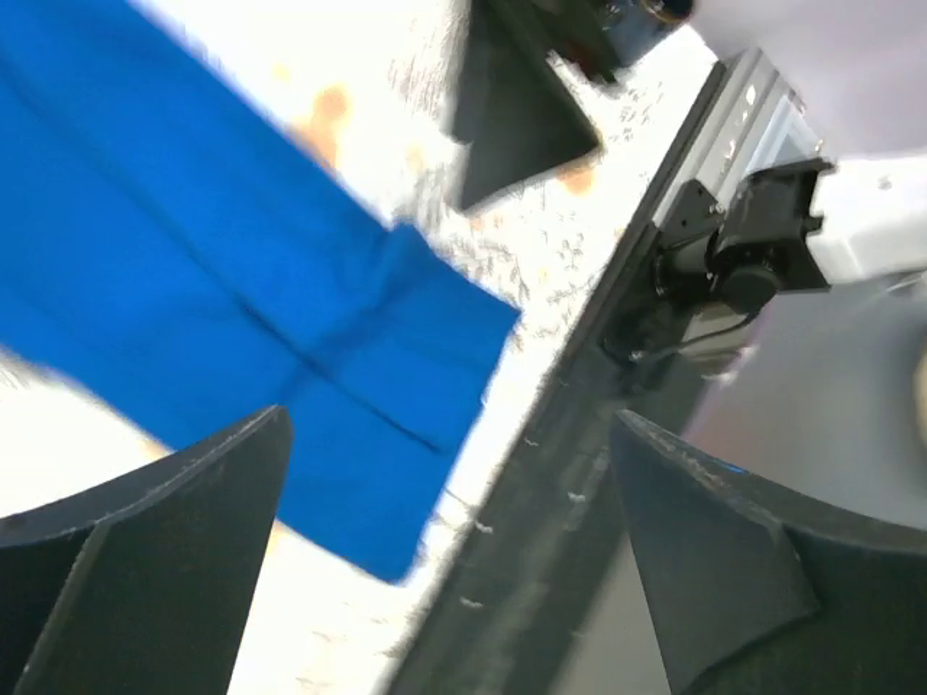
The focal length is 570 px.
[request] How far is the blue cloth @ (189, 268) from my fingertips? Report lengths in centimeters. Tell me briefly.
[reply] Approximately 25.1 centimeters.
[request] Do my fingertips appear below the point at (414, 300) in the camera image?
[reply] Yes.
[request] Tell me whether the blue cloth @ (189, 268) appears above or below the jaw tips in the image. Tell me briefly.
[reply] In the image, the blue cloth @ (189, 268) is above the jaw tips.
